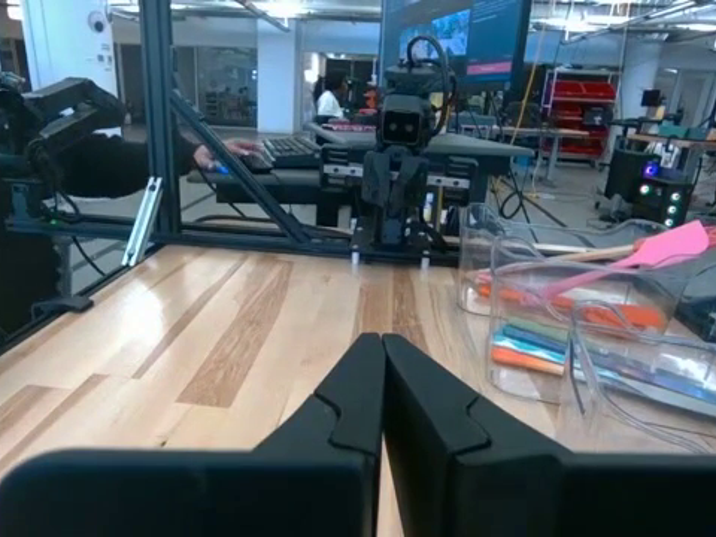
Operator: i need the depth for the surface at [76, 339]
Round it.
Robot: 47 centimetres
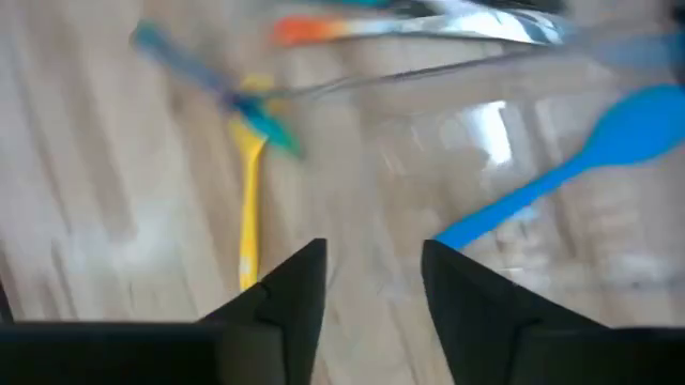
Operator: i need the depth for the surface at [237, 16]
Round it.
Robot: 32 centimetres
